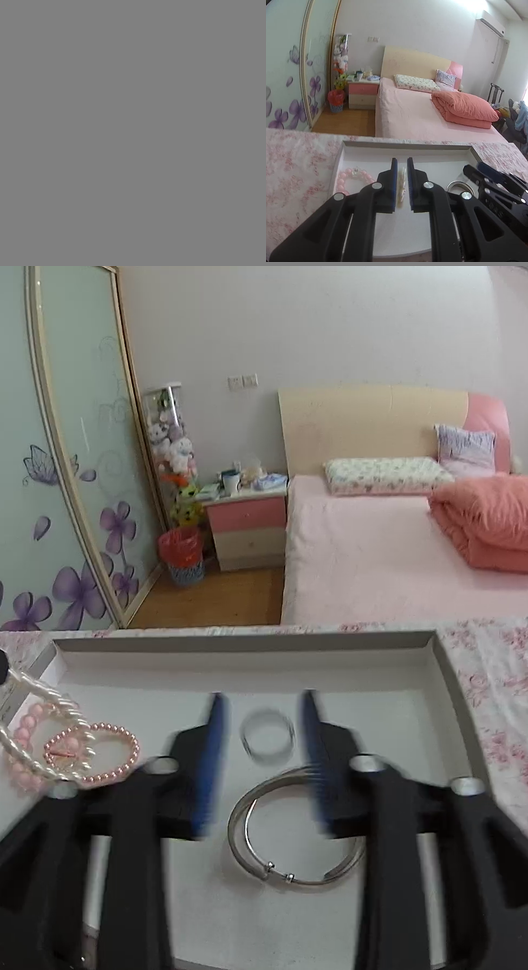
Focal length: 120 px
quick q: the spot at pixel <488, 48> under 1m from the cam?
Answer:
No.
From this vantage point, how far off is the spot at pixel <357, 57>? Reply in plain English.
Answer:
Roughly 1.71m from the viewpoint.
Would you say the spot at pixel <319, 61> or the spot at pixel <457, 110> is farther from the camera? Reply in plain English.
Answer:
Farther: the spot at pixel <319, 61>
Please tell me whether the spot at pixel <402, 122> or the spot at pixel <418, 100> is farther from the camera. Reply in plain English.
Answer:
The farther one is the spot at pixel <418, 100>.
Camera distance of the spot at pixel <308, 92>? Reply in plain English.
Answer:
Around 1.18m.
